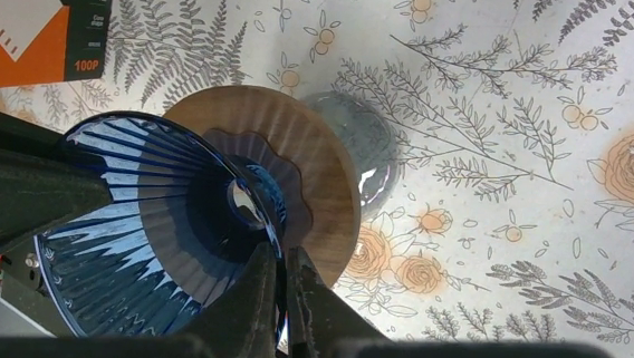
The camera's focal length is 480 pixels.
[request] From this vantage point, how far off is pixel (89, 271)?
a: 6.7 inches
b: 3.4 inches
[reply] a
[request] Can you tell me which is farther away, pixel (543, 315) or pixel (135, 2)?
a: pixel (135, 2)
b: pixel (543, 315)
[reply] a
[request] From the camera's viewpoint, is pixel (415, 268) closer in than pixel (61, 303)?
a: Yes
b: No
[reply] b
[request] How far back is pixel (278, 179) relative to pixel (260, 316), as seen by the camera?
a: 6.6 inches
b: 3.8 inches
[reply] b
